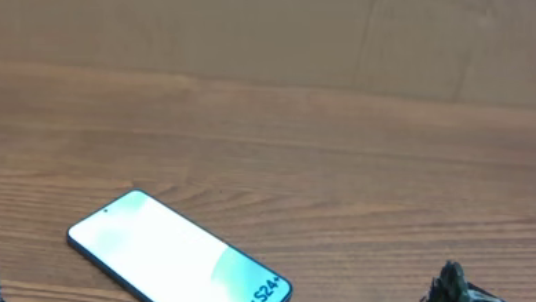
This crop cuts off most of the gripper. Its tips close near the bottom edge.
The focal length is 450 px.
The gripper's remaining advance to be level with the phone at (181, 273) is 0.161 metres.
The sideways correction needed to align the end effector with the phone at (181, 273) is 0.028 metres to the left.
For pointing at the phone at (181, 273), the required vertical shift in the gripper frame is down.
